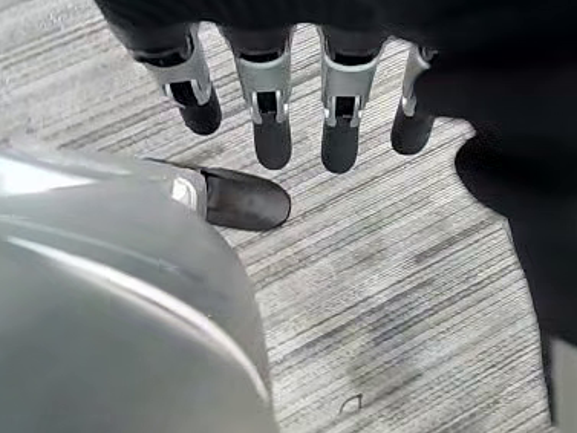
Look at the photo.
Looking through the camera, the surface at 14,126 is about 502mm away.
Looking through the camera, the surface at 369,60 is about 133mm away.
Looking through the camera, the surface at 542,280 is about 66mm away.
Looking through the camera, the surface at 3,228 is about 155mm away.
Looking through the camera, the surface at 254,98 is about 155mm away.
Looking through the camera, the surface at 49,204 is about 192mm away.
